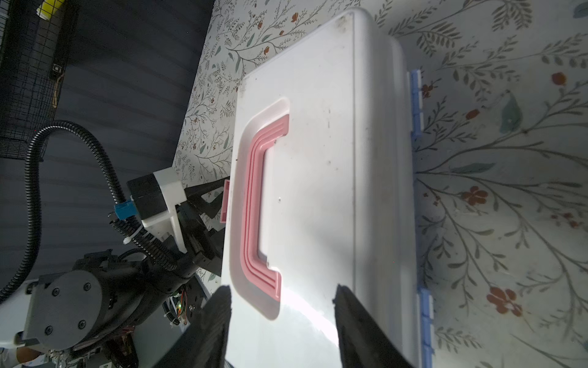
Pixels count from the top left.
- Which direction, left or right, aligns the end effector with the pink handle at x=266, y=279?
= left
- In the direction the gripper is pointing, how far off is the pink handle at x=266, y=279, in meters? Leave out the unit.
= 0.036
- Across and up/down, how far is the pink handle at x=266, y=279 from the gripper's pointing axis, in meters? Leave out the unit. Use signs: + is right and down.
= (-0.010, 0.033)
